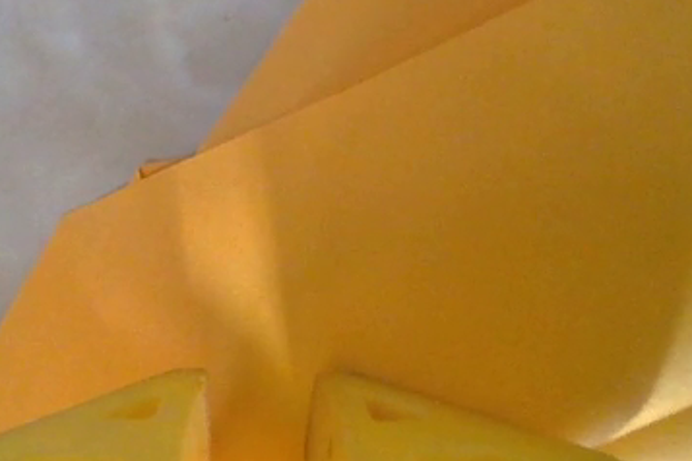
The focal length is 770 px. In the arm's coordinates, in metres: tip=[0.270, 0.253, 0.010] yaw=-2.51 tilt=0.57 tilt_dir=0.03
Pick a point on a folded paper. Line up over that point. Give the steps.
Folded paper: pixel (526, 134)
Where the gripper would land: (278, 408)
Offset right in the picture ≈ 0.027 m
Offset up in the picture ≈ 0.036 m
Picture right, in the arm's axes = (cos(yaw), sin(yaw)) = (cos(-2.51), sin(-2.51)) = (-0.807, -0.590)
Picture up, in the arm's axes = (-sin(yaw), cos(yaw)) = (0.590, -0.807)
Move = offset right · picture right + offset up · picture up = 0.027 · (-0.807, -0.590) + 0.036 · (0.590, -0.807) = (-0.001, -0.045) m
New position = tip + move = (0.270, 0.253) + (-0.001, -0.045) = (0.269, 0.208) m
Distance to move = √((-0.001)² + (-0.045)²) = 0.045 m
Already lined up (within 0.02 m)? 0.045 ≥ 0.02, so no
